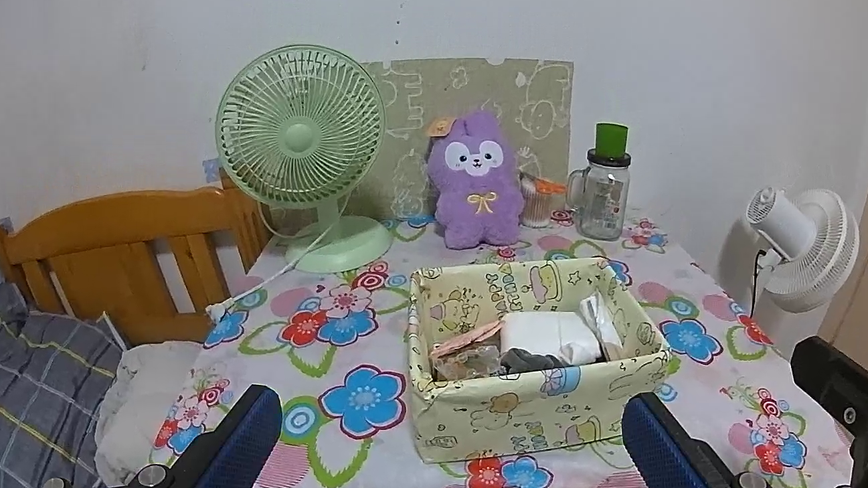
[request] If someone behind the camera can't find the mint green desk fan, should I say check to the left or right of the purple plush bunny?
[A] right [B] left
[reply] [B] left
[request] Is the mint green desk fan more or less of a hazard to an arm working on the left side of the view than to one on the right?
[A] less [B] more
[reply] [B] more
